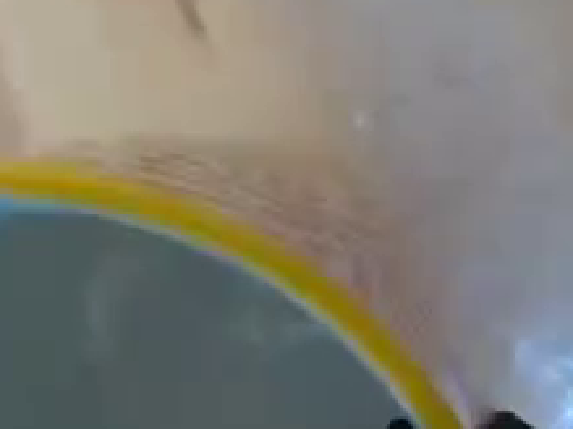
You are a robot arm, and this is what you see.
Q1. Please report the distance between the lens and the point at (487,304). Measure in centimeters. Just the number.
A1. 17.8

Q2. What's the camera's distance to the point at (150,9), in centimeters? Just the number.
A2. 19.2

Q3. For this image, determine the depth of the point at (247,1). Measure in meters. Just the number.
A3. 0.187

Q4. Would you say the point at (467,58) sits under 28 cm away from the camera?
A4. Yep.

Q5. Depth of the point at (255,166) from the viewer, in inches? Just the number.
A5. 7.4

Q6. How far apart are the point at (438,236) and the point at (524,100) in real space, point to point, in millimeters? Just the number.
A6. 33

